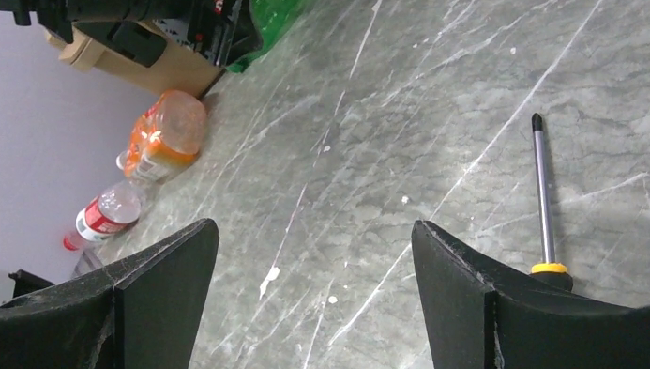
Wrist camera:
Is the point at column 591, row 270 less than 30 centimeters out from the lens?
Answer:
yep
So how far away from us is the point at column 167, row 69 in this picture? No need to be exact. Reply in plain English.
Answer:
Maybe 58 centimeters.
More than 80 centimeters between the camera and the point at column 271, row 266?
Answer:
nope
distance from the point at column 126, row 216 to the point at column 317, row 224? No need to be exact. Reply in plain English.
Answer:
I get 40 centimeters.
